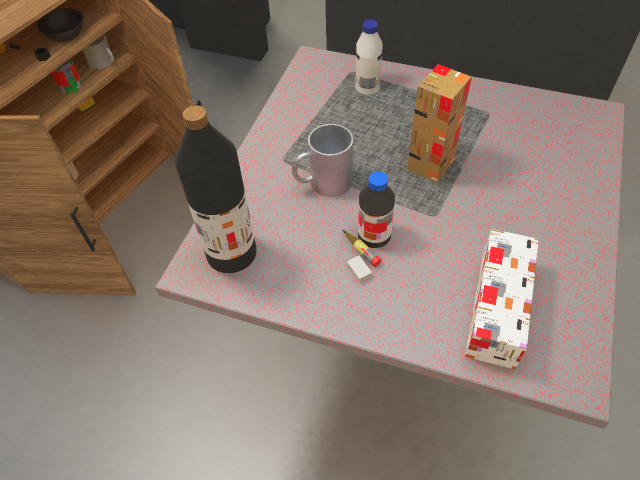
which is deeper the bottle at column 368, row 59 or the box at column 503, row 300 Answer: The bottle is more distant.
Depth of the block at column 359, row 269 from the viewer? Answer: I'd estimate 37.4 inches.
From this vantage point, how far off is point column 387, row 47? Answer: 60.1 inches from the camera.
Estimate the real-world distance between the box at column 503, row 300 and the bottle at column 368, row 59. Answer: It's about 22.9 inches.
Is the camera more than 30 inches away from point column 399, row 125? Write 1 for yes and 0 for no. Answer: 1
